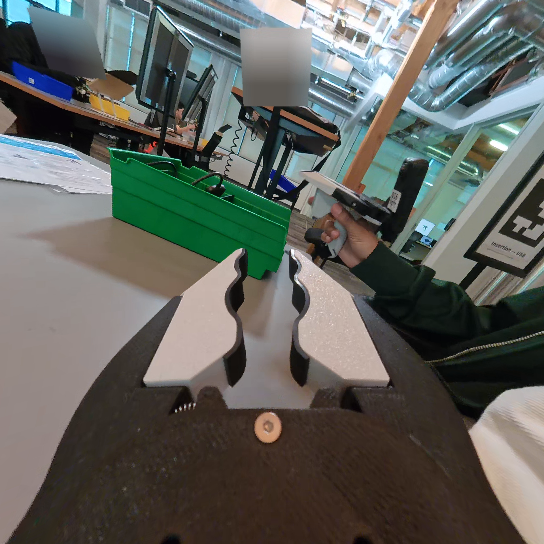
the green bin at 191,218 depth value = 14 in
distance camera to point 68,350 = 7 in
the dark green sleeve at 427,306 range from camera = 15 in
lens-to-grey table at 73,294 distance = 8 in
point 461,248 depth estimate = 98 in
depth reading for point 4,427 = 5 in
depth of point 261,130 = 72 in
